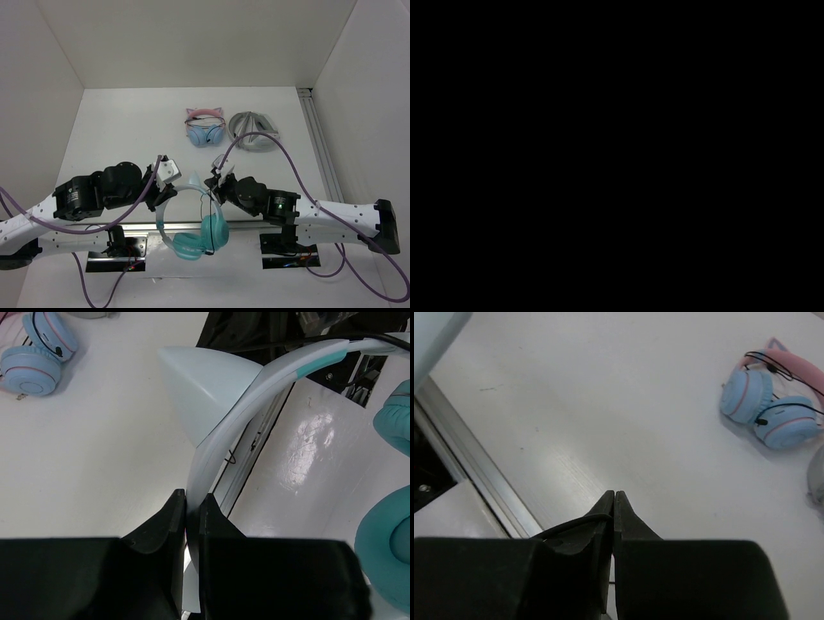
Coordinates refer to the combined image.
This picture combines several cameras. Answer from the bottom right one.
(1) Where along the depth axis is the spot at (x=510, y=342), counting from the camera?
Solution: ~19 in
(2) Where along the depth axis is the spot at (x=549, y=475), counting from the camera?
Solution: ~15 in
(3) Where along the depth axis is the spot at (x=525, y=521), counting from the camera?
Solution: ~14 in
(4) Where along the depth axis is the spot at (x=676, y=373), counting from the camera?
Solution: ~18 in
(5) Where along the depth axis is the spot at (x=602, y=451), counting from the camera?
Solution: ~16 in
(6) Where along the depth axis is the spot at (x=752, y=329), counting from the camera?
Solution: ~20 in
